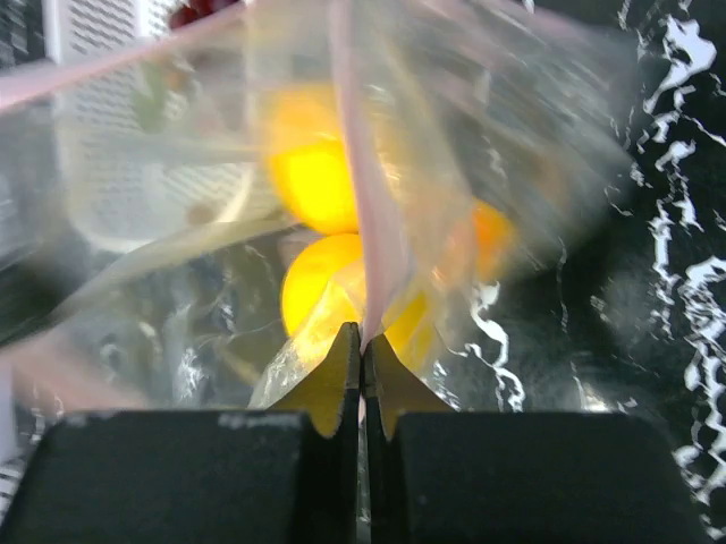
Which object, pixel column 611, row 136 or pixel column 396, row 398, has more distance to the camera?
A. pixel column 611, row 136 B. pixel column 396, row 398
A
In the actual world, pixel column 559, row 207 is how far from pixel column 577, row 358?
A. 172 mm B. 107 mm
B
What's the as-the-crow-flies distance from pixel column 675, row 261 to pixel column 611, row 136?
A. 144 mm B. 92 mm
B
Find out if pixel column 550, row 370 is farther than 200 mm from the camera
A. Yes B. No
A
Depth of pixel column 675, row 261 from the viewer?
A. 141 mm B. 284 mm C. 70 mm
B
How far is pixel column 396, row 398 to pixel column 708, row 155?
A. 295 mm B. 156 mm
A
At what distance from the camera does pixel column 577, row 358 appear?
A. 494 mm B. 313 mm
B
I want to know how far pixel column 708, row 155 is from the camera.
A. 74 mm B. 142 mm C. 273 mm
C
